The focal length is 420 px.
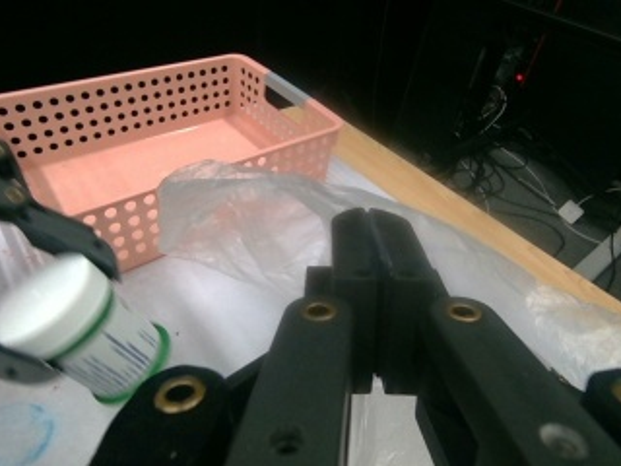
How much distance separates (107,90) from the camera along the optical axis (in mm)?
460

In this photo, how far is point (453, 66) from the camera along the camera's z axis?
139.7 cm

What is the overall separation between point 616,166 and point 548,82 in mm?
475

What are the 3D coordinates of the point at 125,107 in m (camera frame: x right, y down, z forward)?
(-0.207, -0.140, 0.481)

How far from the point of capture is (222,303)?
353 mm

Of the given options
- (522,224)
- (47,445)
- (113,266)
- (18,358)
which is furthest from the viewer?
(522,224)

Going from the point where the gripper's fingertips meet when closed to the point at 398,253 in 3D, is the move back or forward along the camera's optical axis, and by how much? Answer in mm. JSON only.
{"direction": "back", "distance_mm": 23}

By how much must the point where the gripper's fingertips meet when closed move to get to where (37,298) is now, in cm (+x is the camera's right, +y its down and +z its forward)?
(-11.0, 1.4, 3.9)

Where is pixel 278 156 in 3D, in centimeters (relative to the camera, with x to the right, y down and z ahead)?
(-2.9, -7.0, 39.0)

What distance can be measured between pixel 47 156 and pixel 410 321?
491mm

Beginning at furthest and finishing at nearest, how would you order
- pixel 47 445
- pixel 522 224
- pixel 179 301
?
1. pixel 522 224
2. pixel 179 301
3. pixel 47 445

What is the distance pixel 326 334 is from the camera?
6.7cm

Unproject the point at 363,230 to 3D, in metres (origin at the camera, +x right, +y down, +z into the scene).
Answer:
(0.013, -0.001, 0.103)

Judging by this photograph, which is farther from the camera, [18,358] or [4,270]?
[4,270]

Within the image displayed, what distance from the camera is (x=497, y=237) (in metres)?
0.470

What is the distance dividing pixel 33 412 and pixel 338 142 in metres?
0.442

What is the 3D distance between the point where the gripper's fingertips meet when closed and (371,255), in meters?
0.022

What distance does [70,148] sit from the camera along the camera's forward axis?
468 millimetres

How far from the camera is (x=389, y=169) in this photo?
1.803 feet

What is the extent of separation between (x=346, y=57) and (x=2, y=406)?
131.5 centimetres

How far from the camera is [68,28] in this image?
0.764m

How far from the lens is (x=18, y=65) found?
0.738m

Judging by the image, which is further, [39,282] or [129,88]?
[129,88]

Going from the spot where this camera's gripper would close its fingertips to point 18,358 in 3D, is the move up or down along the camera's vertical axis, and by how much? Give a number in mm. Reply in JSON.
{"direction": "down", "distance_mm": 33}

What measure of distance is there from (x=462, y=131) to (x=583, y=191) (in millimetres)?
532

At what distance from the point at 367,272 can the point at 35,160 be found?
0.482 metres
